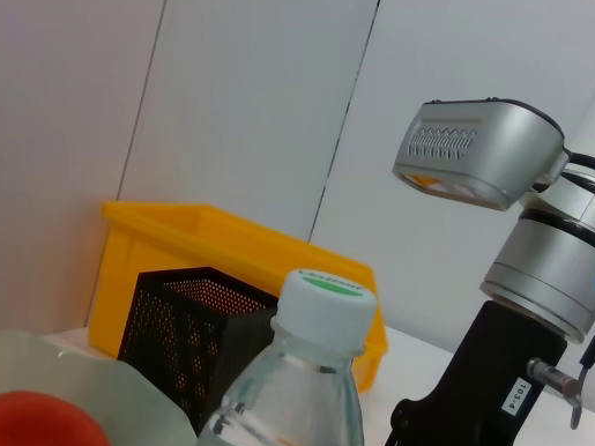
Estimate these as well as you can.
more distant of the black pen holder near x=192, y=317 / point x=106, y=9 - Point x=106, y=9
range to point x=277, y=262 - 64 cm
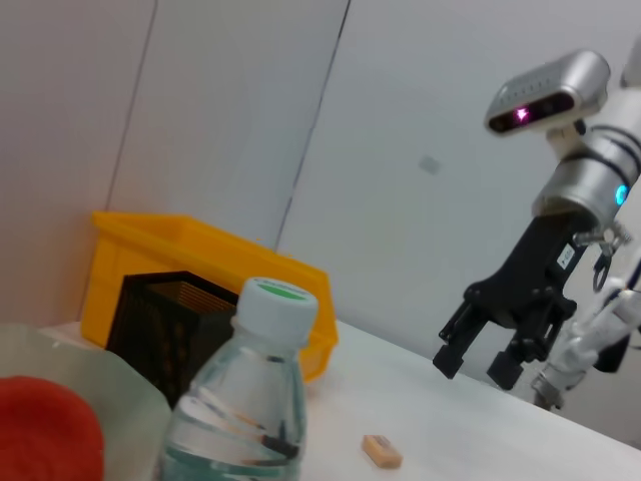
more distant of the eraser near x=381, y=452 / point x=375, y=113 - Point x=375, y=113
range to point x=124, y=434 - 38 cm
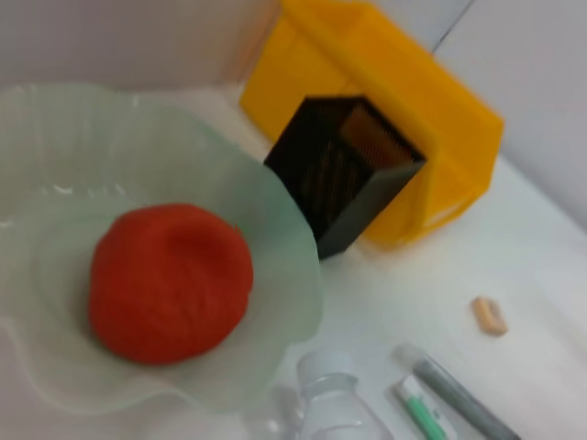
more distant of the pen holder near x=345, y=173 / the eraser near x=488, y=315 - The eraser
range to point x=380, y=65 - 57 cm
